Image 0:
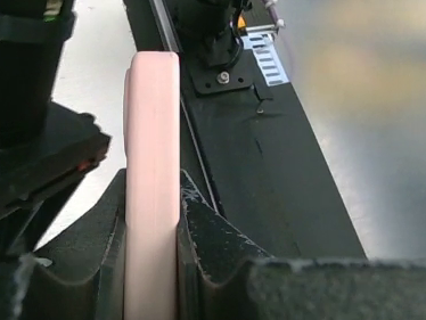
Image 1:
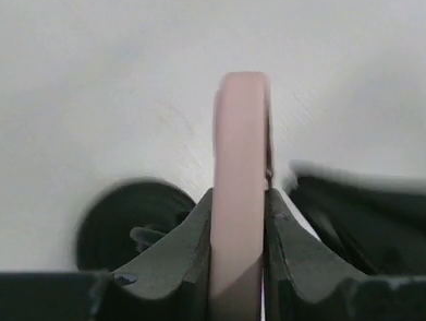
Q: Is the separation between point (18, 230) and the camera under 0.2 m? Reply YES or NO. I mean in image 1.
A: NO
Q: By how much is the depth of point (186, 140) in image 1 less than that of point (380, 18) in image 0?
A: 0.236 m
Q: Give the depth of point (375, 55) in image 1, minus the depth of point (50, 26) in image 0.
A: 0.316 m
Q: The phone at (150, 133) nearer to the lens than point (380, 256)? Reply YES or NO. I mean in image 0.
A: YES
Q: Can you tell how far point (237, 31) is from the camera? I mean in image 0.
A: 0.520 m
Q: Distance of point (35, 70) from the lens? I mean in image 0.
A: 0.119 m
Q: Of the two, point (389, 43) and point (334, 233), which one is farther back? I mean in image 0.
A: point (389, 43)
